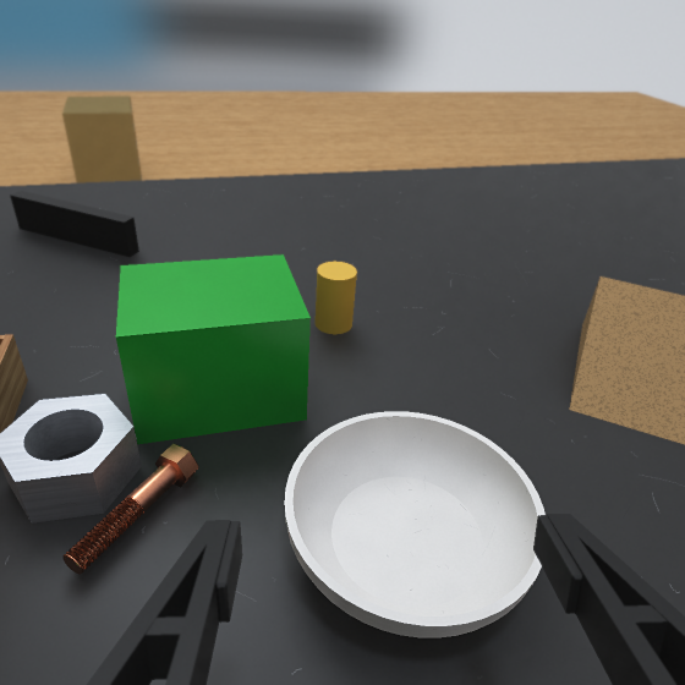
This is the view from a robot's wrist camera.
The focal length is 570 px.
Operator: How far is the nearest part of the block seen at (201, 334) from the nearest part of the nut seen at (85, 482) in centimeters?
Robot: Approx. 0.4 cm
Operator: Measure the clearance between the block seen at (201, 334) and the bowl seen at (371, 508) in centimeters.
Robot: Approx. 2.6 cm
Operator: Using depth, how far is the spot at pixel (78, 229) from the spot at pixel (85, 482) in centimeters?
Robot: Approx. 21.3 cm
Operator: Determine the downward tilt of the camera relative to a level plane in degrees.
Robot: Approx. 35°
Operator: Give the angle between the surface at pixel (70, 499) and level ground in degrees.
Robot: Approx. 90°
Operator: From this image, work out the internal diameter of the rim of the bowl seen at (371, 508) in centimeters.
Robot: Approx. 7.6 cm
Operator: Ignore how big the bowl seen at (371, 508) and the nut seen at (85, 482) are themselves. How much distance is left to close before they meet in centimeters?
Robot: Approx. 5.8 cm
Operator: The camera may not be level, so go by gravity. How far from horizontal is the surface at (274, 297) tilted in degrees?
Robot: Approx. 0°
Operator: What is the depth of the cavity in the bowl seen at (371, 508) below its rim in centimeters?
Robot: Approx. 1.8 cm
